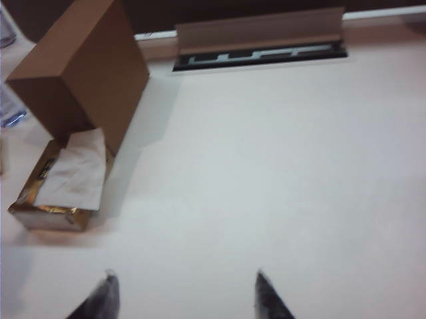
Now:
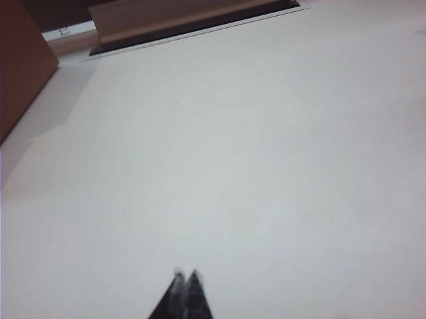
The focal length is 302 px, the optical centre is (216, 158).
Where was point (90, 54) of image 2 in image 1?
[173, 68]
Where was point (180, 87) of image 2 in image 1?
[246, 125]
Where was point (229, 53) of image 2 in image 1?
[285, 98]
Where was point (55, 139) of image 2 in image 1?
[158, 152]
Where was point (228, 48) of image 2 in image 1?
[285, 92]
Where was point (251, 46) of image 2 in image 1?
[303, 96]
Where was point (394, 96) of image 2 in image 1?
[394, 174]
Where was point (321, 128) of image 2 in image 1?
[339, 189]
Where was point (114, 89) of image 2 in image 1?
[196, 114]
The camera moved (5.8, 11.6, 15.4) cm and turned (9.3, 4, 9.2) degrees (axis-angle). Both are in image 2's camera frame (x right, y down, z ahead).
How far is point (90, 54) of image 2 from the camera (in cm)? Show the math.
In image 1: (173, 68)
Lens distortion: small
With the camera's turn undone = (173, 68) rotated by (-9.3, -4, -9.2) degrees = (143, 128)
Shift in y = 128 - 54 = 74 px
Pixels from centre = 128 - 158 = -30 px
Depth = (focal length × move down - pixels from centre × move ahead) / shift = (302 × 11.6 - (-30) × 15.4) / 74 = (3503.2 - (-462)) / 74 = 3965.2 / 74 = 53.6 cm
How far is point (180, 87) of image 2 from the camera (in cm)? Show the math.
In image 1: (246, 125)
Lens distortion: small
With the camera's turn undone = (246, 125) rotated by (-9.3, -4, -9.2) degrees = (223, 171)
Shift in y = 171 - 87 = 84 px
Pixels from centre = 171 - 158 = 13 px
Depth = (focal length × move down - pixels from centre × move ahead) / shift = (302 × 11.6 - 13 × 15.4) / 84 = (3503.2 - 200.2) / 84 = 3303 / 84 = 39.3 cm
